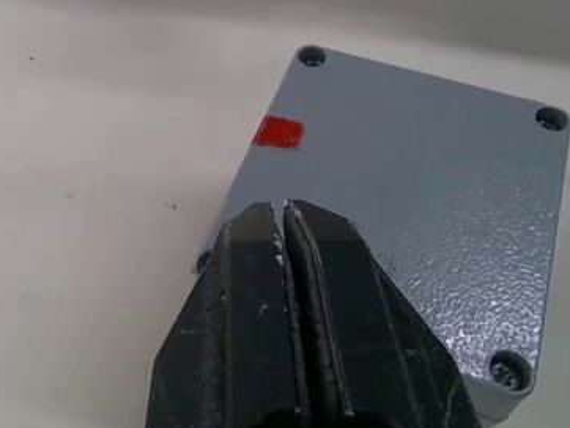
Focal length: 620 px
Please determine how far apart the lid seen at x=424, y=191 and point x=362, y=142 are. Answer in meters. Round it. 0.02 m
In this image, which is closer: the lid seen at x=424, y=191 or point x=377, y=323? Point x=377, y=323
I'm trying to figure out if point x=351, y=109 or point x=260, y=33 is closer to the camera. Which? Point x=351, y=109
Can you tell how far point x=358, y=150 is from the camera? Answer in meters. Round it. 0.15 m
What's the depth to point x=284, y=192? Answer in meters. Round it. 0.14 m
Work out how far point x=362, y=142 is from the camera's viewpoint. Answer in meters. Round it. 0.15 m
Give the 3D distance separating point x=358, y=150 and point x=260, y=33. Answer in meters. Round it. 0.11 m
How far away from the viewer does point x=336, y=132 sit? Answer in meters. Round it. 0.15 m
